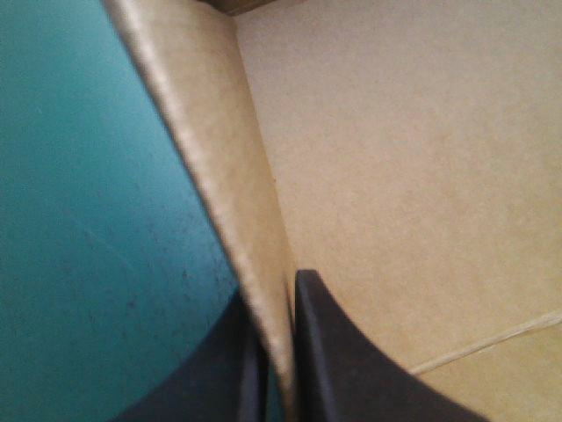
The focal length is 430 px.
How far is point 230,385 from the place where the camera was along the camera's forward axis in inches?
2.65

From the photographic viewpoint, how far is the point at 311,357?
77 millimetres

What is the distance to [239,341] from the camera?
8.2 centimetres

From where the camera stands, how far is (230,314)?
93 mm

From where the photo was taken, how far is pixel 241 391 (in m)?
0.066

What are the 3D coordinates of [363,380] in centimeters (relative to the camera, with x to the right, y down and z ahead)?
(1.3, 3.0, 6.8)

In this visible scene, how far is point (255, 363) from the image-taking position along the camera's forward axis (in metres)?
0.075

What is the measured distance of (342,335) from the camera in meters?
0.083

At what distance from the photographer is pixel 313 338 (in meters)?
0.082

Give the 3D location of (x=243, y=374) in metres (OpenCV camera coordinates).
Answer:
(-0.005, 0.030, 0.071)

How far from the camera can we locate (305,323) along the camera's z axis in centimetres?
8.9

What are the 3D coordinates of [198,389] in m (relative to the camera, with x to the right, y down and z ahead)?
(-0.012, 0.031, 0.067)
